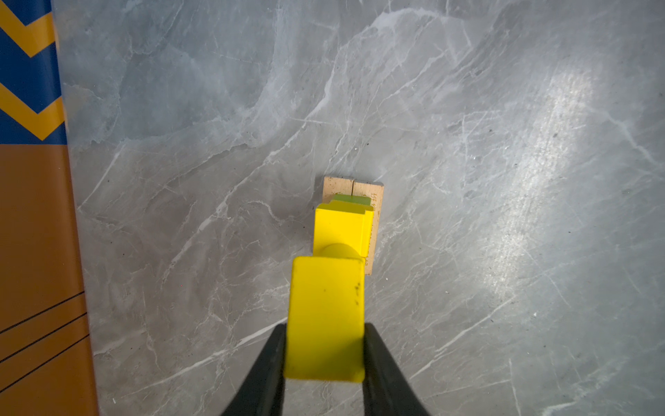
wrist image vertical delta from the gripper's centerline to the yellow block at column 325, row 317: 1.4 cm up
